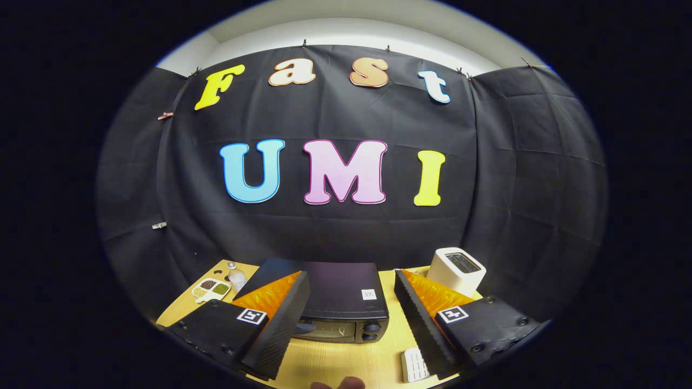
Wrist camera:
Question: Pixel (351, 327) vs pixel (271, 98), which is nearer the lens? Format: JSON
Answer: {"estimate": "pixel (351, 327)"}

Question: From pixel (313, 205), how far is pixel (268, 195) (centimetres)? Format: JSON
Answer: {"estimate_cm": 21.1}

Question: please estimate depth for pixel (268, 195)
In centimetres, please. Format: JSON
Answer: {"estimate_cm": 72.2}

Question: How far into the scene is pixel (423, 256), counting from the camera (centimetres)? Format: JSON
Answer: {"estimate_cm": 88.4}

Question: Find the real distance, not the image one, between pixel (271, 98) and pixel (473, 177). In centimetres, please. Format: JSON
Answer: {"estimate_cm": 120.2}

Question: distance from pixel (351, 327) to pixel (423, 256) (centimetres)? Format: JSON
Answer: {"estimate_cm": 73.3}

